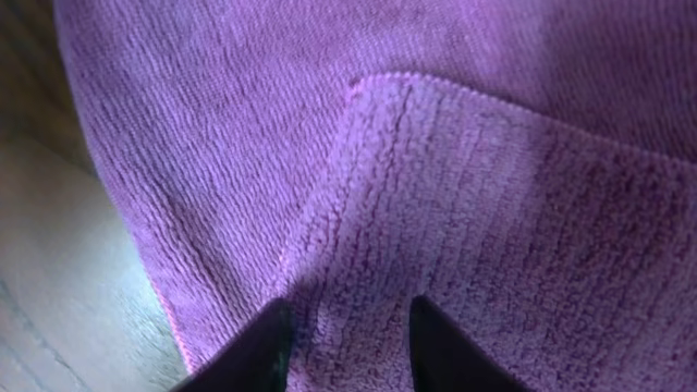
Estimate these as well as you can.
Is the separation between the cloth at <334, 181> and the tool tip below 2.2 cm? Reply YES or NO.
NO
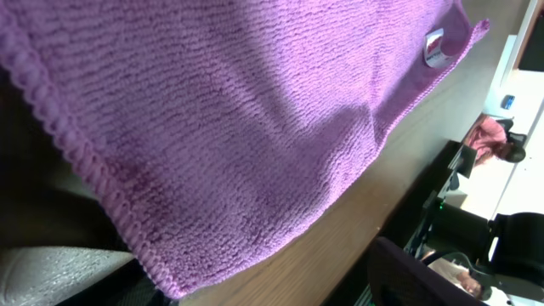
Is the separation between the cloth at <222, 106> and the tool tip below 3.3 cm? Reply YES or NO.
NO
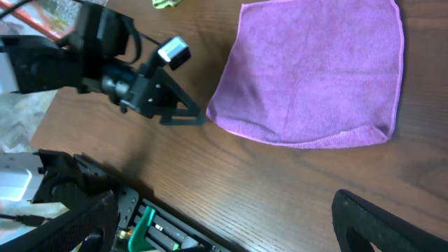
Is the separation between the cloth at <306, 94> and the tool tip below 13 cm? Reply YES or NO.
NO
